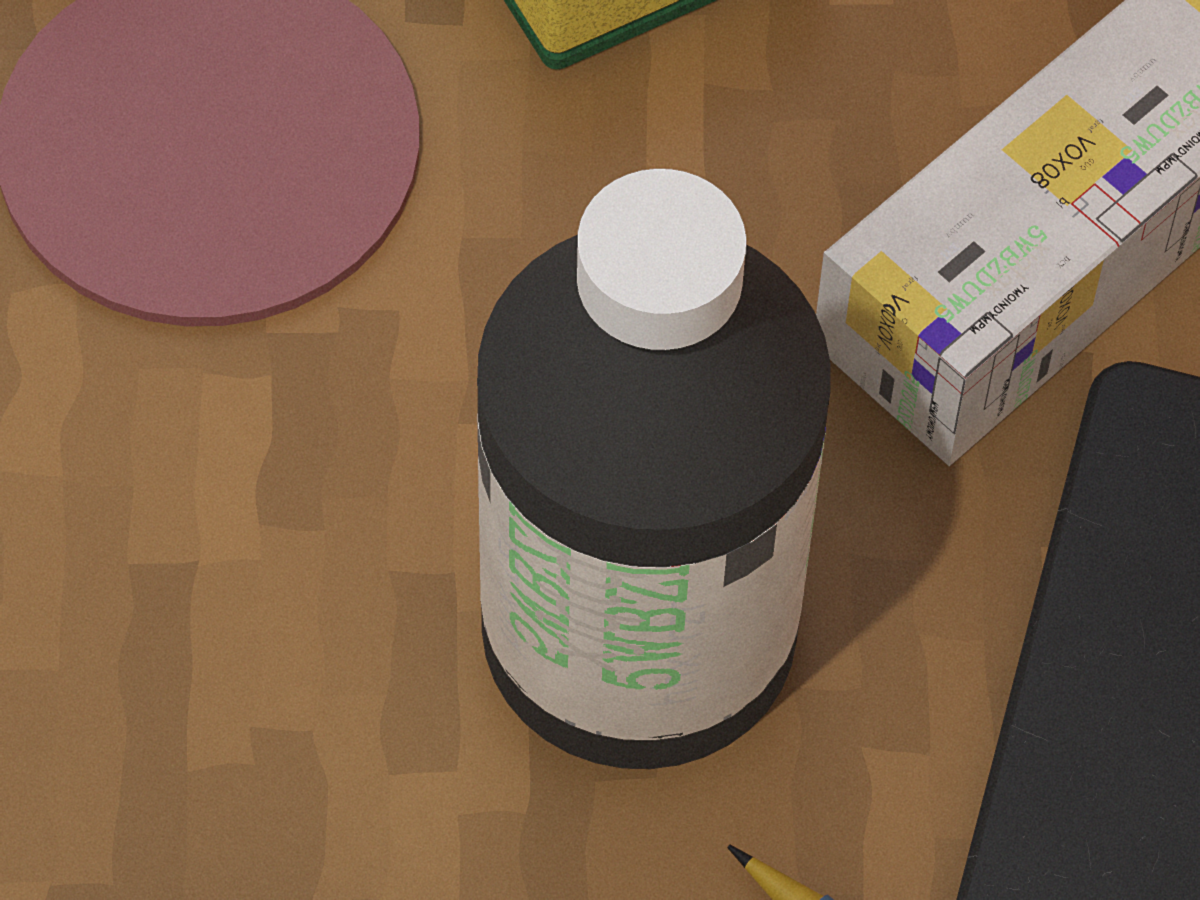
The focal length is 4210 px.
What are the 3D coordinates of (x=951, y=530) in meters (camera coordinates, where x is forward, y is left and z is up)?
(0.901, -0.075, -0.017)

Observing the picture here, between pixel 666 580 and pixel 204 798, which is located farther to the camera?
pixel 204 798

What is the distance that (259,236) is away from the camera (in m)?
0.93

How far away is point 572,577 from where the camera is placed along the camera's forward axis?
2.632 feet

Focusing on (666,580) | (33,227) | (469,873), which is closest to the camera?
(666,580)

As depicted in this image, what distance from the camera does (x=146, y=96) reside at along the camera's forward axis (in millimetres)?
945

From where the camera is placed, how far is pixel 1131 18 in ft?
3.00

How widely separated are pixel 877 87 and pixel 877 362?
82mm

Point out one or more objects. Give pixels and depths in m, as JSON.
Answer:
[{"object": "bottle", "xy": [648, 477], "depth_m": 0.772}]

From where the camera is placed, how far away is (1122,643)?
880 mm

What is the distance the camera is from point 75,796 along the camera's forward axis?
869mm

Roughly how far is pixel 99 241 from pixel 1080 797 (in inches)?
9.74

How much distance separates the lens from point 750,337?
0.77m

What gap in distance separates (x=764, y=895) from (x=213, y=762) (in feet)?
0.39

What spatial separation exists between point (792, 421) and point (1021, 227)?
12.8cm

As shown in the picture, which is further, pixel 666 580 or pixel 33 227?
pixel 33 227

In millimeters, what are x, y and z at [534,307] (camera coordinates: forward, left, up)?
(781, 12, 26)

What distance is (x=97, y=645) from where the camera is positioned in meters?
0.89
